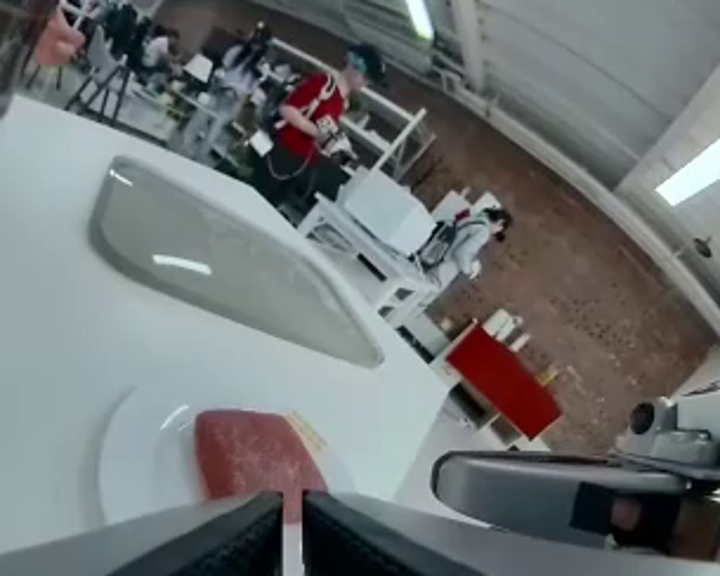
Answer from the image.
Prompt: How far back from the lens is the spot at pixel x=527, y=241? Measure in feet. Round it. Write numbers in words.
Response: twelve feet

Prompt: which of the spot at pixel x=201, y=79 and the spot at pixel x=463, y=34 does the camera see from farther away
Response: the spot at pixel x=463, y=34

Prompt: How much distance separates the camera from the spot at pixel x=201, y=289? Measure in feet. Round it. Write numbers in words.
Response: one foot

